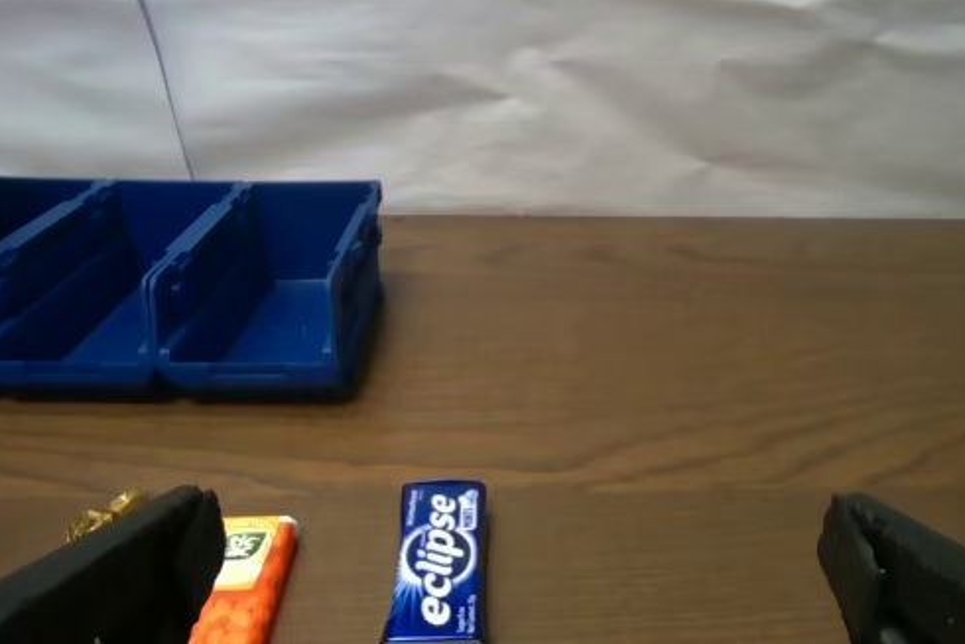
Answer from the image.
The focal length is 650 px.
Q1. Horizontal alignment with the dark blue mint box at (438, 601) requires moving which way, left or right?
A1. left

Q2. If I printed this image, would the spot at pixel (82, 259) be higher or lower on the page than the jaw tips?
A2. In the image, the spot at pixel (82, 259) appears higher than the jaw tips.

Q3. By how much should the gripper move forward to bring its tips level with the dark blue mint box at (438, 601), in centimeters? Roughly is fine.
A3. 9 centimeters ahead.

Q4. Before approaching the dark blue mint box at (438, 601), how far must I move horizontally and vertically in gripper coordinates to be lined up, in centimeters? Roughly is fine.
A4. Move the gripper 4 centimeters left and 15 centimeters down.

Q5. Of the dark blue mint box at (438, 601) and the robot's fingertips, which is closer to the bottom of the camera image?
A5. The dark blue mint box at (438, 601) is closer to the bottom edge than the robot's fingertips.

